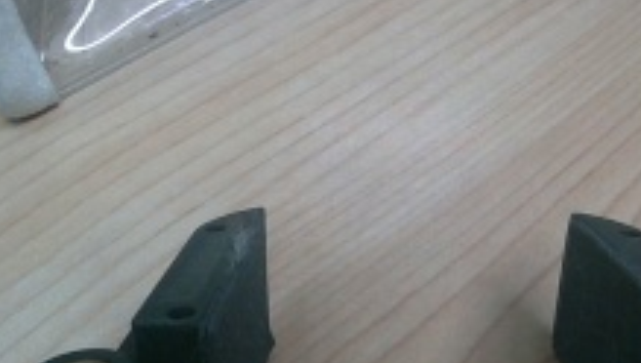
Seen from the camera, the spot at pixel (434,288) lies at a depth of 111 millimeters.
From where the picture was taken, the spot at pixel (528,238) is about 116 millimeters away.
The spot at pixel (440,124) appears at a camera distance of 132 millimeters.
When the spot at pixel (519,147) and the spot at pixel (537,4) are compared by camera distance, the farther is the spot at pixel (537,4).
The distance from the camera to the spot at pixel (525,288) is 110 millimeters.
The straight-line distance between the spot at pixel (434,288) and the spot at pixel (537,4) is 79 millimeters.
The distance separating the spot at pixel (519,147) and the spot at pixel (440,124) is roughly 17 millimeters.
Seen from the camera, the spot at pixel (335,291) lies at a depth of 111 millimeters.
